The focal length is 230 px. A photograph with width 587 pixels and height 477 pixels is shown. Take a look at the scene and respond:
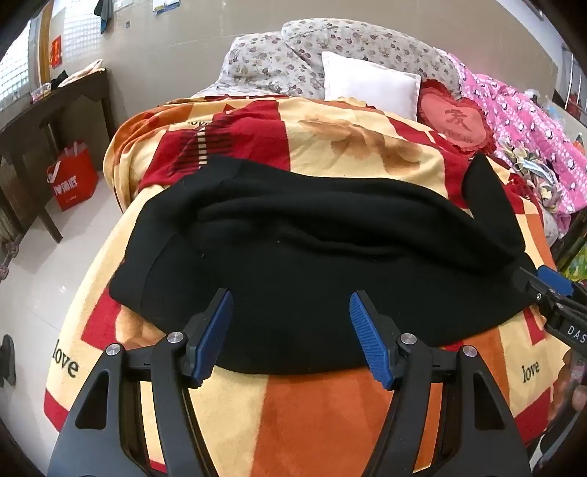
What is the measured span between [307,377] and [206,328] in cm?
10.4

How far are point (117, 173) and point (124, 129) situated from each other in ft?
0.416

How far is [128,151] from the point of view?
0.358 m

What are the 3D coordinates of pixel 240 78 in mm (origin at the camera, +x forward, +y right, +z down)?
(741, -208, -663)

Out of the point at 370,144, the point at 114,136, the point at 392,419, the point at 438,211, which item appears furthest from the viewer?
the point at 114,136

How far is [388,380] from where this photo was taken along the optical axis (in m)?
0.061

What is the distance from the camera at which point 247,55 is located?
66.6 cm

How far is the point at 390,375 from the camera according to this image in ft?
0.202

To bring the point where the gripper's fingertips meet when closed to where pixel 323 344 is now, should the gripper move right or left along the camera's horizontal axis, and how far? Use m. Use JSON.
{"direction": "right", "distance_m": 0.025}

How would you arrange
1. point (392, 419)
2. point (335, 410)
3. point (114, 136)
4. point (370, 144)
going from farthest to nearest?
point (114, 136)
point (370, 144)
point (335, 410)
point (392, 419)

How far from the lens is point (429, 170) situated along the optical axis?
288 mm

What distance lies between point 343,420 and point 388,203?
0.643ft

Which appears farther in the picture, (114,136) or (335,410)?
(114,136)

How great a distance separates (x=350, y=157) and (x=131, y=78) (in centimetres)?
155.4

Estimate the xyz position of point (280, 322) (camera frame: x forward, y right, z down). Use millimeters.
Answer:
(165, -8, 63)

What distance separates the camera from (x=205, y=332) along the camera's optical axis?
80 millimetres

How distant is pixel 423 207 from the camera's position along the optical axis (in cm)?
20.0

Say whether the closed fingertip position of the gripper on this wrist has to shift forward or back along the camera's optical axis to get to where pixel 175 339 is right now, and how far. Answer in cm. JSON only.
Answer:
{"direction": "back", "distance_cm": 5.9}

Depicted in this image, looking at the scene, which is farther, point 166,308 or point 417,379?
point 166,308

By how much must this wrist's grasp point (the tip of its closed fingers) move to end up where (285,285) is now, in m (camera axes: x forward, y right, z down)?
(0.058, -0.004, 0.003)

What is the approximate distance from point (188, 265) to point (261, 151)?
198 mm

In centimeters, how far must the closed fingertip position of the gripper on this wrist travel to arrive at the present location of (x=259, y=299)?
5.4

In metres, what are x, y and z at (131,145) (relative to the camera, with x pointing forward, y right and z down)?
(0.363, -0.339, -0.202)

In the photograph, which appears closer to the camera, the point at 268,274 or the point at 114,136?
the point at 268,274

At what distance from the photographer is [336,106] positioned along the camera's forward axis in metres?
0.416

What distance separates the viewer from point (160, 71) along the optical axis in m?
0.898

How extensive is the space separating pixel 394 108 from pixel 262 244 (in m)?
0.753
